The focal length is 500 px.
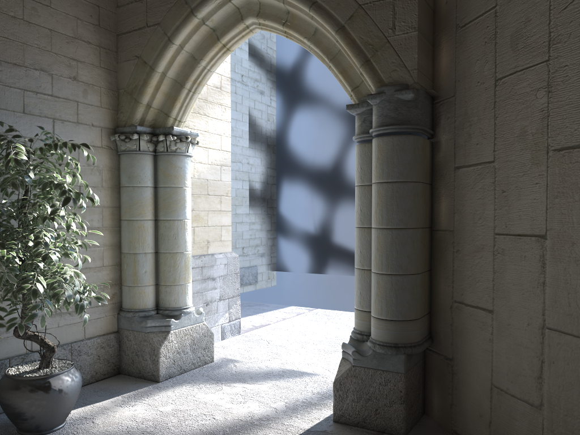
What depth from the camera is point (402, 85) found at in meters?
2.47

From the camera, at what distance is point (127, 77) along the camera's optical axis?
136 inches

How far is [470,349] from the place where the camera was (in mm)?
2413

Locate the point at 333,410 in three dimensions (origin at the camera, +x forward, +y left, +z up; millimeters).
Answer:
(2722, -235, -920)

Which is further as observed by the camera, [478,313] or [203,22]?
[203,22]

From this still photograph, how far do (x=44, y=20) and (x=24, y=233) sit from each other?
1.48 meters

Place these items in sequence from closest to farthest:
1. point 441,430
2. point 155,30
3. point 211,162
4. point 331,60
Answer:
point 441,430
point 331,60
point 155,30
point 211,162

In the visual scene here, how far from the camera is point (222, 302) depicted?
4.53m

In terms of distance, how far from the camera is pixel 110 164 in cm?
348

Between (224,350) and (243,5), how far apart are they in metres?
2.63

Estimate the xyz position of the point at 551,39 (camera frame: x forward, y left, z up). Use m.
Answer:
(1.90, -0.99, 0.76)

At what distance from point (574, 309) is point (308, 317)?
392 centimetres

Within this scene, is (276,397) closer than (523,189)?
No

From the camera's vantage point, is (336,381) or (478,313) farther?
(336,381)

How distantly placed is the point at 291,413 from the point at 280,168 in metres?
2.79

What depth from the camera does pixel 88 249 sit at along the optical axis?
3.34 meters

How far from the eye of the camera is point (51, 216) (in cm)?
237

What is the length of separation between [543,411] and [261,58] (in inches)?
167

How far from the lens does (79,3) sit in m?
3.24

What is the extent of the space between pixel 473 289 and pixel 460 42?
121 cm

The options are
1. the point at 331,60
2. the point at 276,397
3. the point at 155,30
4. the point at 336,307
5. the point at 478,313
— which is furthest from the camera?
the point at 336,307

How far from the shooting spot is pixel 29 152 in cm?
254

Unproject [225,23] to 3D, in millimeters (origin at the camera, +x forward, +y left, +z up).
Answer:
(3212, 415, 1392)
